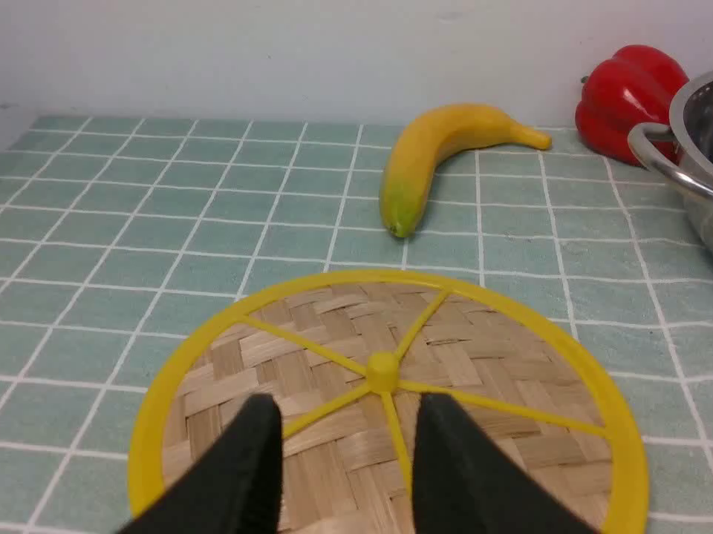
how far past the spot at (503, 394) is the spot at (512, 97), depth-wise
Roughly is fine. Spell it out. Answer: Twenty-five centimetres.
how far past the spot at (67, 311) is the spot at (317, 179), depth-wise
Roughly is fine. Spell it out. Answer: Eleven centimetres.
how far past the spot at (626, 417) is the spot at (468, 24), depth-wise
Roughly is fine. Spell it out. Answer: Twenty-two centimetres.
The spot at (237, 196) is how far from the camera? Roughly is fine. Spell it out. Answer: Forty-seven centimetres.
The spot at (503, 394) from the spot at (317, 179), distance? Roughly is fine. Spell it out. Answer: Twenty-five centimetres.
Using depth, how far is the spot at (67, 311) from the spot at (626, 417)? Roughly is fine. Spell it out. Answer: Twenty-nine centimetres.
